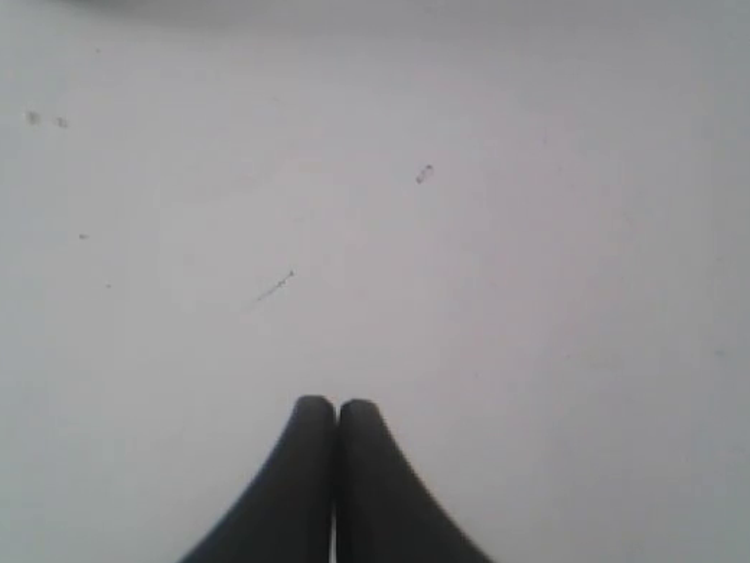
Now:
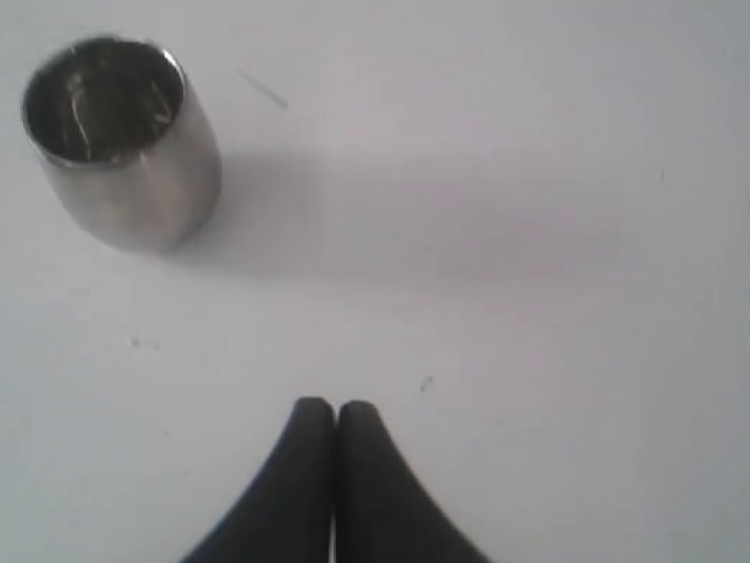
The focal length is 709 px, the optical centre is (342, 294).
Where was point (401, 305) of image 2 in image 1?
[383, 71]
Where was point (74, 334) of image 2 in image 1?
out of view
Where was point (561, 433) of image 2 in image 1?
[577, 234]
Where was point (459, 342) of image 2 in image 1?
[456, 121]
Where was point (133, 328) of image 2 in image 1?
[32, 101]
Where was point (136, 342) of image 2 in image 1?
[38, 121]
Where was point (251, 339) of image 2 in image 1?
[189, 117]
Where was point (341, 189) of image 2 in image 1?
out of view
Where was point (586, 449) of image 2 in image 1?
[606, 253]
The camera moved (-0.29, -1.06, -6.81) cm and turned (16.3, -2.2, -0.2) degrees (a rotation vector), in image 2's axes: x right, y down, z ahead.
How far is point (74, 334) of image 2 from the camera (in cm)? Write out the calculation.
Match in image 1: out of view, so can't triangulate
Depth by eye ≈ 35.6 cm
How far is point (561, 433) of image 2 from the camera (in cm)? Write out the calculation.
Match in image 1: (577, 234)
Lens distortion: small
Without the rotation = (577, 234) rotated by (-16.3, 2.2, 0.2) degrees = (612, 439)
Disparity in x = 612 − 561 = 51 px
Pixels from centre = 612 − 342 = 270 px
Depth = (focal length × move right − pixels from centre × move ahead) ÷ disparity = (709 × (-0.29) − 270 × (-6.81)) ÷ 51 = (-205.61 − (-1838.7)) ÷ 51 = 1633.09 ÷ 51 = 32.0 cm
